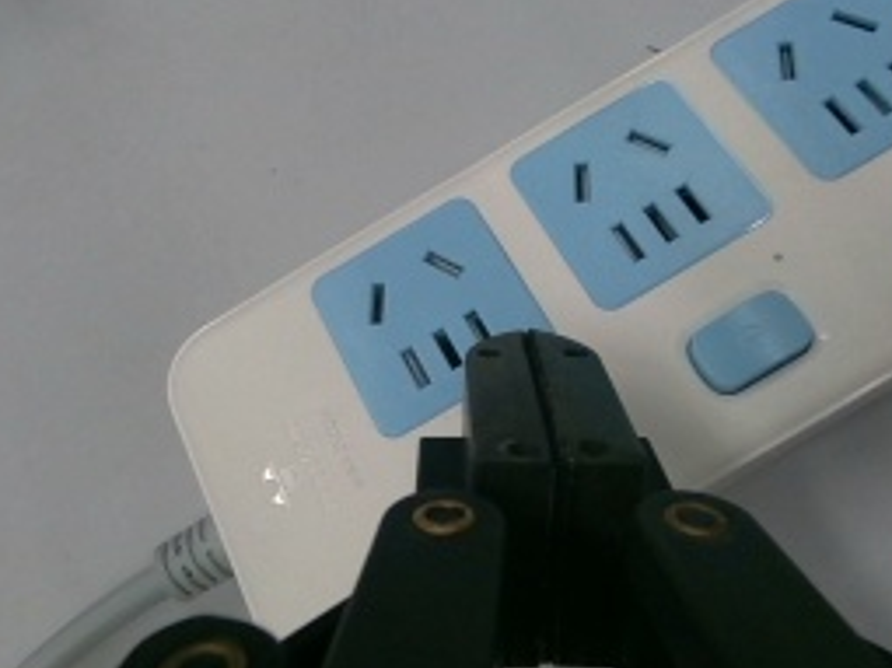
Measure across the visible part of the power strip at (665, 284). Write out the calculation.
True span ≈ 6.8 cm
Edge pixels: (566, 114), (764, 451)
Span in pixels = sqrt((764 - 566)^2 + (451 - 114)^2) = 391 px
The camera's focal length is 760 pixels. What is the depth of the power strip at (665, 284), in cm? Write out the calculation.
Depth = focal length * true span / span in pixels = 760 * 6.8 / 391 = 13.2 cm
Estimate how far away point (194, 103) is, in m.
0.200
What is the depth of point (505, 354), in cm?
9.5
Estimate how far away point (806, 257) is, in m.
0.122
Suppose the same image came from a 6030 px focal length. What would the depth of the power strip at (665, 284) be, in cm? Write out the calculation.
Depth = focal length * true span / span in pixels = 6030 * 6.8 / 391 = 104.9 cm
